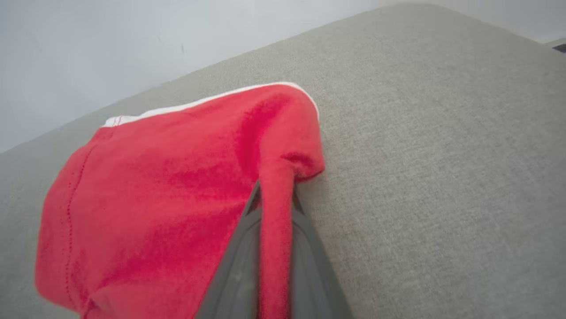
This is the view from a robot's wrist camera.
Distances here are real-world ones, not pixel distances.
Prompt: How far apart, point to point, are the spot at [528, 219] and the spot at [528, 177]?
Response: 2.6 cm

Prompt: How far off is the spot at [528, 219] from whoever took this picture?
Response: 10.0 cm

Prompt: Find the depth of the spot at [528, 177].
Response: 11.2 cm

